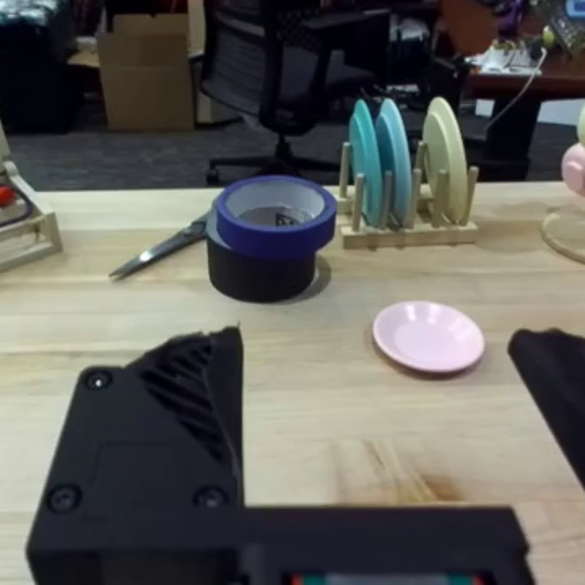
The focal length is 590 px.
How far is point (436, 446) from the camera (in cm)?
36.9
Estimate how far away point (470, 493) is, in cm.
34.1
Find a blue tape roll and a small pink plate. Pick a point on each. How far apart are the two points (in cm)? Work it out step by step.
Blue tape roll: at (275, 210), depth ≈ 52.4 cm
Small pink plate: at (428, 333), depth ≈ 44.4 cm
Difference across the image ≈ 15.2 cm
Depth difference = 52.4 − 44.4 = 8.0 cm
Straight-line distance = √(difference across the image² + depth difference²) = √(15.2² + 8.0²) = 17.2 cm
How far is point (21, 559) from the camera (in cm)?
31.3
